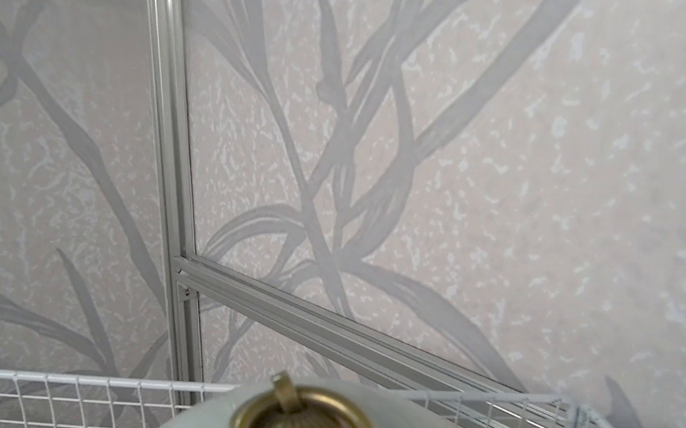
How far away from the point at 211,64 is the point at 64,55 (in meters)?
0.153

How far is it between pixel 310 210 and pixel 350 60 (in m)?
0.135

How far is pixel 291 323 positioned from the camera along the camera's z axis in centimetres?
51.4

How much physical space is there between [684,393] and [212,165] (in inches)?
19.56

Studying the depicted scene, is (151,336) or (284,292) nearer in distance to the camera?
(284,292)

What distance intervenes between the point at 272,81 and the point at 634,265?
0.354 meters

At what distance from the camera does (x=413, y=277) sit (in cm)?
42.9

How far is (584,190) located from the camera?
0.335 m

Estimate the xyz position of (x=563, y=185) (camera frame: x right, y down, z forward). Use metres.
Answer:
(0.145, -0.015, 0.343)

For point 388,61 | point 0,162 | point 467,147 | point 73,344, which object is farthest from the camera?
point 73,344

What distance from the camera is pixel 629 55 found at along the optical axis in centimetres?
31.4

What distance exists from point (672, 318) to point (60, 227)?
0.578 metres

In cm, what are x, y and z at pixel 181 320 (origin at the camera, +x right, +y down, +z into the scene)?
(-22.7, 14.0, 64.9)

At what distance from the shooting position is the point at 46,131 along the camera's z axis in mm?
520

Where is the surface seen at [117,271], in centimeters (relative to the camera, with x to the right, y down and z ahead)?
(-28.9, 7.0, 59.5)

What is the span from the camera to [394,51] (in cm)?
41.7

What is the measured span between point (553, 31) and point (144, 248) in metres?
0.505

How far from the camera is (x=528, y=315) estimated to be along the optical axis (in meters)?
0.365

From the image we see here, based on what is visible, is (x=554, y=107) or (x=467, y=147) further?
(x=467, y=147)

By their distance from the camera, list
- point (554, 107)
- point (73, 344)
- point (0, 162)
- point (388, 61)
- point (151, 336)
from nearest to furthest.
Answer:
1. point (554, 107)
2. point (388, 61)
3. point (0, 162)
4. point (73, 344)
5. point (151, 336)

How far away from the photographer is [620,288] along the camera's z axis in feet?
1.068

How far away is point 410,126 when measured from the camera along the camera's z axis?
0.414 meters

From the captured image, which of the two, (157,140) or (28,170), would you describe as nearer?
(28,170)
